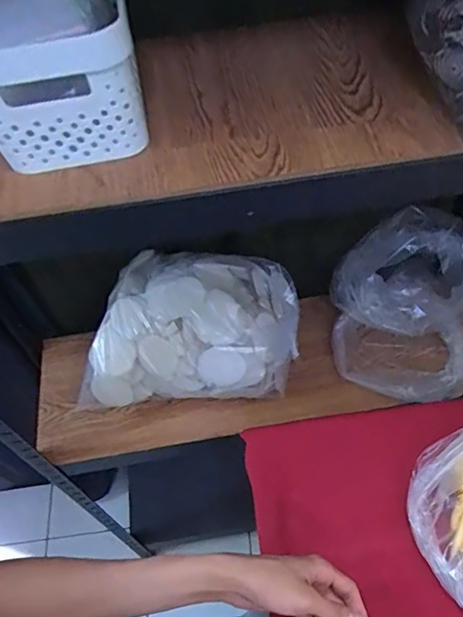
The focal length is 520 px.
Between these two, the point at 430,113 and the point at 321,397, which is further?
the point at 321,397

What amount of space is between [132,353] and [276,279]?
28.0cm

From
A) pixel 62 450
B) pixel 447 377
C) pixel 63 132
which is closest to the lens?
pixel 63 132

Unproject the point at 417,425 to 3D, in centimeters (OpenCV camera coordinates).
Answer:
(25.8, 16.1, 67.3)

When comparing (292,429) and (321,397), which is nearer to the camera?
(292,429)

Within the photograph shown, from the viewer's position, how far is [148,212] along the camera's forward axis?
606mm

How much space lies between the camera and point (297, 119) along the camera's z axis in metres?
0.628

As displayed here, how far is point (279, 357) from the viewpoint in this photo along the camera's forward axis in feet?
2.850

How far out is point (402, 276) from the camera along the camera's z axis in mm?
1051

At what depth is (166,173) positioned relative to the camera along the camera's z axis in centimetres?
58.3

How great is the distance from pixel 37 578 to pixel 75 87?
44.3cm

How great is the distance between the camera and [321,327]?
43.76 inches

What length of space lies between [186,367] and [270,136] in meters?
0.403

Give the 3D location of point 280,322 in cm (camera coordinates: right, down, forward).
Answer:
(8.7, 3.1, 88.0)

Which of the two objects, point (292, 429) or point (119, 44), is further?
point (292, 429)

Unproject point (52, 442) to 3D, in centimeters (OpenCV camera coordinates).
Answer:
(-32.9, 25.9, 99.4)

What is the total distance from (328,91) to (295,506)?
1.684 feet

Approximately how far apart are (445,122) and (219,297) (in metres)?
0.415

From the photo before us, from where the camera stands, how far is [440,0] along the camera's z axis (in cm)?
53.7

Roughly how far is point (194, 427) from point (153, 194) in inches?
20.15

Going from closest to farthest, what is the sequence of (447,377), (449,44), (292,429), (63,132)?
1. (449,44)
2. (63,132)
3. (292,429)
4. (447,377)

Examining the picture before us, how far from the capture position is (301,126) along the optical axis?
2.033 feet

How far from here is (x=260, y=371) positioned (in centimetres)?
86.2
